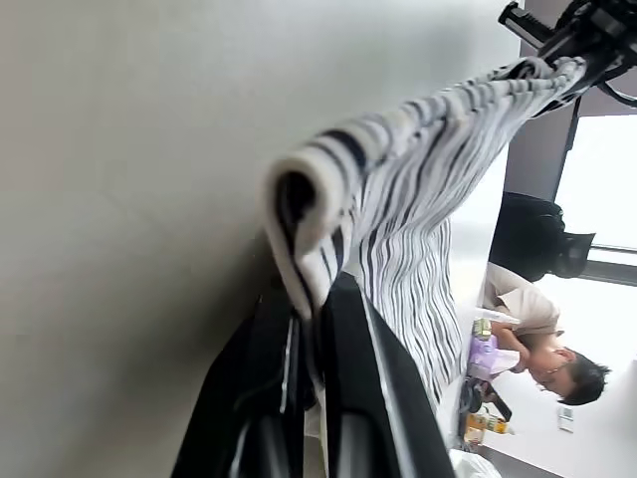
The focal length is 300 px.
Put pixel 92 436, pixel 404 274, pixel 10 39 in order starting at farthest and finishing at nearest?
1. pixel 404 274
2. pixel 92 436
3. pixel 10 39

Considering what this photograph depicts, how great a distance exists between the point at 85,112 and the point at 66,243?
0.024 m

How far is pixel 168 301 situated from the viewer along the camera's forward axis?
7.1 cm

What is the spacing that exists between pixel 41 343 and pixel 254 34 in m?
0.085

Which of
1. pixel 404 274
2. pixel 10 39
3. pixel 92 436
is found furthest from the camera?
pixel 404 274

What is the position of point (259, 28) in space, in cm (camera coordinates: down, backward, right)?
(-6.0, -8.0, -1.5)

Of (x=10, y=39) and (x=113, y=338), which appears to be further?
(x=113, y=338)

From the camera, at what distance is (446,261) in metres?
0.261

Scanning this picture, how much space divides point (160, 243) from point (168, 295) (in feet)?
0.040

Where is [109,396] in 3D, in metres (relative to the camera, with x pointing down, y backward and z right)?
(0.030, -0.066, -0.045)

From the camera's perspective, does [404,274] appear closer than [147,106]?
No

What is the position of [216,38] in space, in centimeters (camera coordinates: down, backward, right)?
(-5.1, -7.1, -2.3)

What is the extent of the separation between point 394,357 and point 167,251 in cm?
5.5

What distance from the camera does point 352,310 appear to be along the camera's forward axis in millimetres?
69

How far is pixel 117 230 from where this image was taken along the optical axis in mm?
62

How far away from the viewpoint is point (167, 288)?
7.0cm

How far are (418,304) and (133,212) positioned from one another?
19.8cm

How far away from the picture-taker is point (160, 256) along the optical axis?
0.223ft

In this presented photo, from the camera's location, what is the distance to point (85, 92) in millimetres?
54

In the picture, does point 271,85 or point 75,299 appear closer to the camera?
point 75,299

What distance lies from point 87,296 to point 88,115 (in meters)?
0.034

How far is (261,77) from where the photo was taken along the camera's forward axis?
0.267ft

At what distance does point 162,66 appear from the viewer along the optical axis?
6.3 cm
